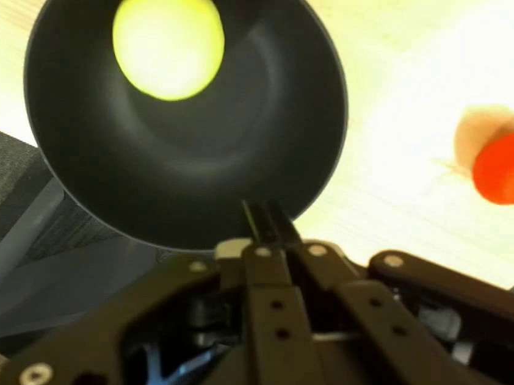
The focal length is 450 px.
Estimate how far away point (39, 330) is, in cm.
116.7
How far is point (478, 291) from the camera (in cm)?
10.9
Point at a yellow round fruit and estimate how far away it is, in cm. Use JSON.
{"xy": [168, 31], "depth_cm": 21.4}
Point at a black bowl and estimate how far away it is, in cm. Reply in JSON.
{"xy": [160, 162], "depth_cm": 30.5}
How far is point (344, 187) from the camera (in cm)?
31.7
